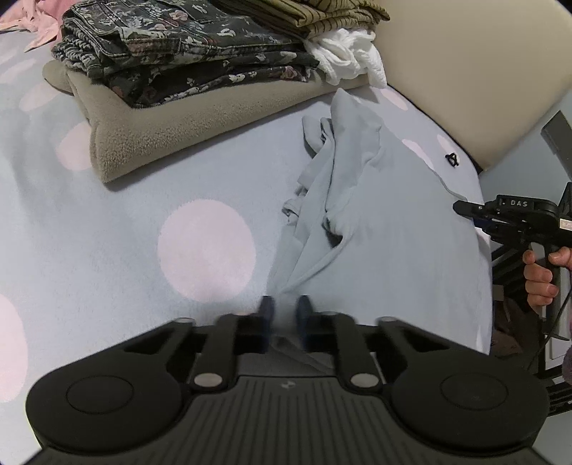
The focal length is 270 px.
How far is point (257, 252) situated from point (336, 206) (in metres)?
0.064

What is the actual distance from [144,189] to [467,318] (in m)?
0.294

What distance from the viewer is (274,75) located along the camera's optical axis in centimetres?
23.5

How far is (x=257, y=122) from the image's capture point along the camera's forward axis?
254 millimetres

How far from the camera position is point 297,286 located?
156 mm

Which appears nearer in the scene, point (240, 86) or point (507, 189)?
point (240, 86)

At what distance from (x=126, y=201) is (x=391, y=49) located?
0.595 metres

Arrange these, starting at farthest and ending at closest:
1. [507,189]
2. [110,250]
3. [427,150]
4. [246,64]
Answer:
[507,189] > [427,150] > [246,64] > [110,250]

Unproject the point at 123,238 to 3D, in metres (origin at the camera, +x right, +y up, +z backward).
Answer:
(-0.107, 0.001, -0.151)

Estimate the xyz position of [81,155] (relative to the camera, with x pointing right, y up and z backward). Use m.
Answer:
(-0.172, 0.070, -0.165)

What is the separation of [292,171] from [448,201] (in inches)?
7.81

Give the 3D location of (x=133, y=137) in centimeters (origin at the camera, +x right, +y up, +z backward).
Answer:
(-10.5, 6.9, -15.0)

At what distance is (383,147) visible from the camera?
254 millimetres

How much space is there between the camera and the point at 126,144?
0.147 meters

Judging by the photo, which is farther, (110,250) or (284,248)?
(284,248)

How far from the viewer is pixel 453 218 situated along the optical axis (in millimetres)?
269

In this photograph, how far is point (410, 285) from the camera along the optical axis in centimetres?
19.4

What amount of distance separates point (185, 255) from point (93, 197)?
0.279 ft

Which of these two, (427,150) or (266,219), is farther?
(427,150)

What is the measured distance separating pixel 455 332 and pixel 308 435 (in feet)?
0.673

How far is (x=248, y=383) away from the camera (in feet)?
0.198

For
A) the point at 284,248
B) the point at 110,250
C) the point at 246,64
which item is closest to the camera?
the point at 110,250

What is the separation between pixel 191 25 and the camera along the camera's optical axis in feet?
0.567
